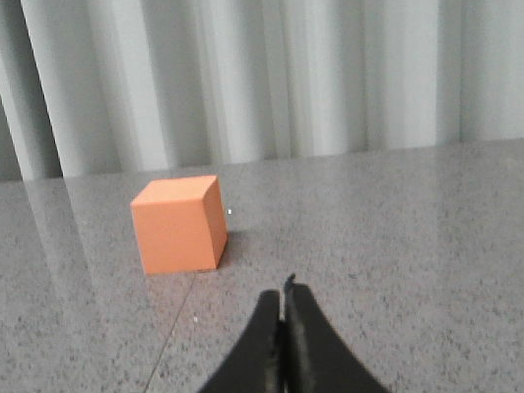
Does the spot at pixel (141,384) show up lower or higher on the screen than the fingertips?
In the shot, the spot at pixel (141,384) appears lower than the fingertips.

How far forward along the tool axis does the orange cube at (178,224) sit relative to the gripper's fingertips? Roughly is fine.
25 cm from the fingertips.

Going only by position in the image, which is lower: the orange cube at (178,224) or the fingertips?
The fingertips are lower in the image.

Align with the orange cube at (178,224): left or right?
left

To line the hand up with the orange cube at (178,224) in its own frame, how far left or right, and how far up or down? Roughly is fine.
Shift 8 cm to the left and 9 cm down.

